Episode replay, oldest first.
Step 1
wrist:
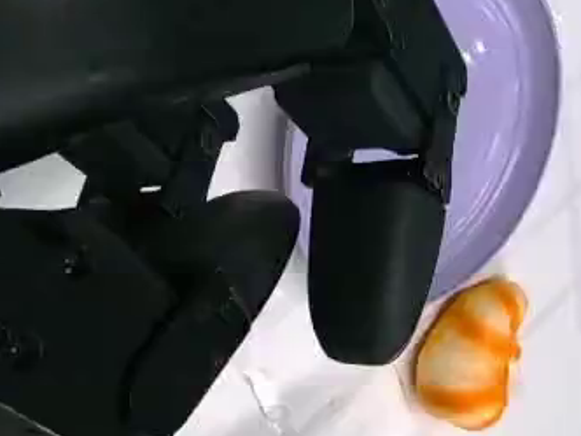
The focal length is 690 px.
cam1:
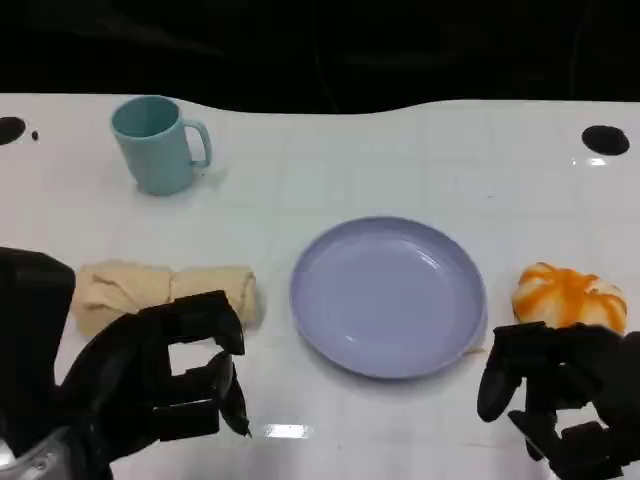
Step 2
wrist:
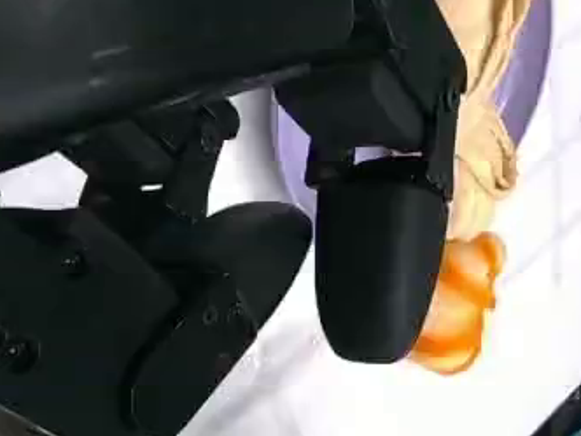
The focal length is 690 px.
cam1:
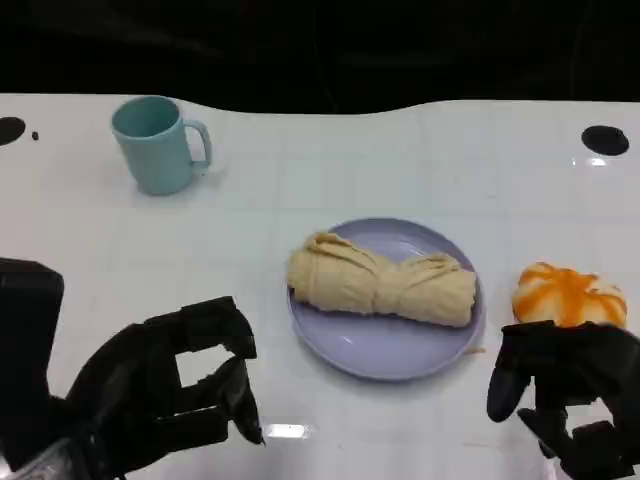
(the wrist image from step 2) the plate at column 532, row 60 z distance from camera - 41.0 cm
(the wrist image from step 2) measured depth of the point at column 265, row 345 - 39.9 cm
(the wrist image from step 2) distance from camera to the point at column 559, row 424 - 121.7 cm
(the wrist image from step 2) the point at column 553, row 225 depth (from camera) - 54.4 cm
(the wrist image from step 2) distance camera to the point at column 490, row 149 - 36.3 cm
